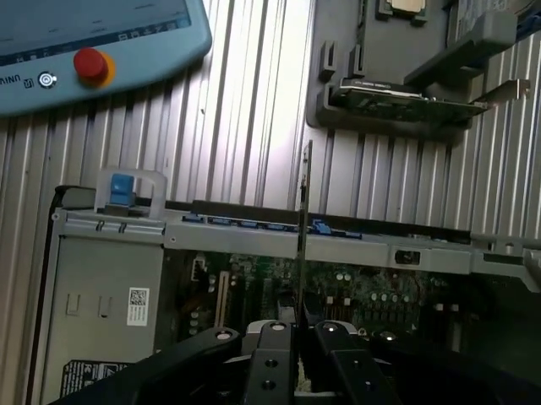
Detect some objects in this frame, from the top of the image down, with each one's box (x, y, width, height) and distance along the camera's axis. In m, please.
- green expansion card: [331, 78, 159, 46]; 0.342 m
- open computer server chassis: [29, 187, 512, 217]; 0.219 m

